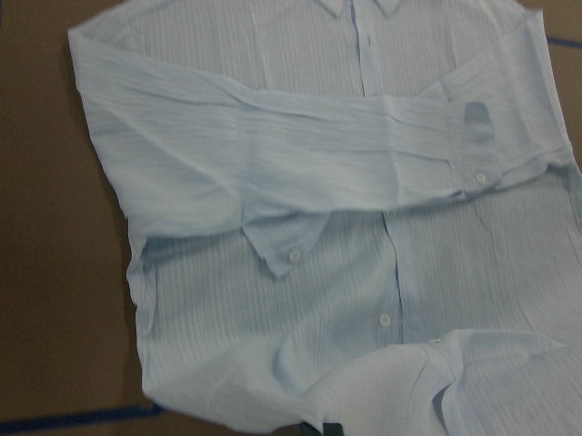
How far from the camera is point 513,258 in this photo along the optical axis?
46.2 centimetres

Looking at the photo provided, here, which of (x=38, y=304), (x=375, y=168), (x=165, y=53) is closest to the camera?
(x=38, y=304)

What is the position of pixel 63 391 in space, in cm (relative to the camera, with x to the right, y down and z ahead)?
(-17.1, 12.8, 31.6)

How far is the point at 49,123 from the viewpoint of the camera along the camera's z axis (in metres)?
0.339

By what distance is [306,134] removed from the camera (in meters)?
0.403

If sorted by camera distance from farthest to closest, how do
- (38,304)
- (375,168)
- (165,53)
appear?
(375,168), (165,53), (38,304)

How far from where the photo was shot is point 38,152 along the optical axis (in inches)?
13.22

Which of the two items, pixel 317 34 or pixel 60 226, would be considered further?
pixel 317 34

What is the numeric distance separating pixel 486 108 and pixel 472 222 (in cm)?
14.0

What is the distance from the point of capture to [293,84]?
41.0cm

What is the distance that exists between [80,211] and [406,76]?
355 mm

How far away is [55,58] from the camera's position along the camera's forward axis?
34.8cm

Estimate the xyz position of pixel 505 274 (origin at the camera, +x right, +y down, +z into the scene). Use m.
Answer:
(0.228, 0.058, 0.452)

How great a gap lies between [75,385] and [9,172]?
17.3 centimetres

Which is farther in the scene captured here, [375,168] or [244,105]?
[375,168]

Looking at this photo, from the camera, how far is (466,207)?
0.458 meters

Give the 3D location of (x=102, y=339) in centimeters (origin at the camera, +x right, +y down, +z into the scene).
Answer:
(-14.7, 9.2, 32.9)

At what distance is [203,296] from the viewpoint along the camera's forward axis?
340 mm

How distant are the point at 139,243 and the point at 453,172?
32.4 centimetres

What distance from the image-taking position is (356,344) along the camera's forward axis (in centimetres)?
37.6

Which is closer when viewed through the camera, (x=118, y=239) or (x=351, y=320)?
(x=118, y=239)

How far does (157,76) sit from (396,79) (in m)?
0.251

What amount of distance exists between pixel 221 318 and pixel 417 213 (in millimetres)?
224
